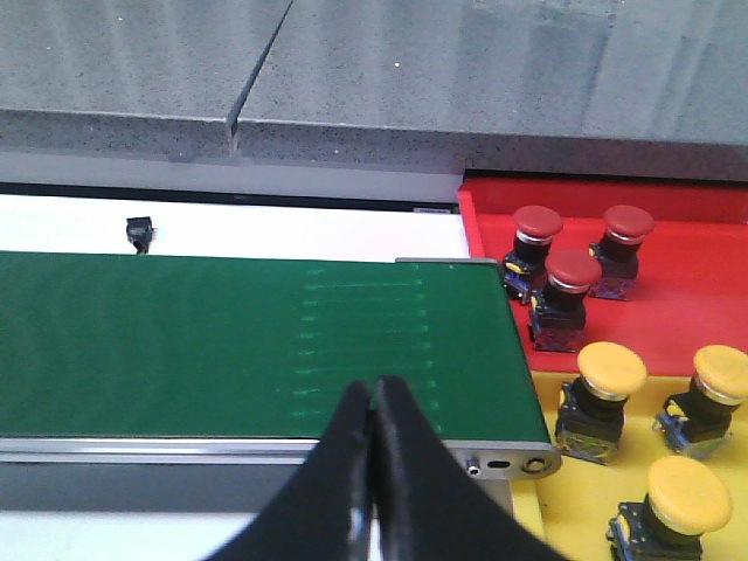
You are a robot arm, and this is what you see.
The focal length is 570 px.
Does the red button at (535,221) fit in 0.02 m of space side to side? Reply YES or NO.

NO

Tell me the distance between the red tray at (686,306) and the green conveyor belt at (123,345). (in m) Use a full sentence.

The distance separating the red tray at (686,306) and the green conveyor belt at (123,345) is roughly 0.438 m.

